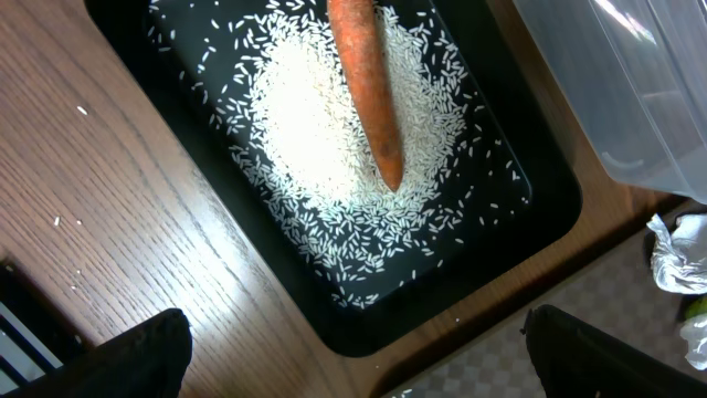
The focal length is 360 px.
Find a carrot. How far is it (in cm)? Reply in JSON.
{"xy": [349, 28], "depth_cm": 20.5}
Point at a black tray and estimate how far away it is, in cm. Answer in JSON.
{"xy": [357, 331], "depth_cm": 25.1}
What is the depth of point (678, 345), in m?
0.287
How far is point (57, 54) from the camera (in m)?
0.224
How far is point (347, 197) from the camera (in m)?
0.248
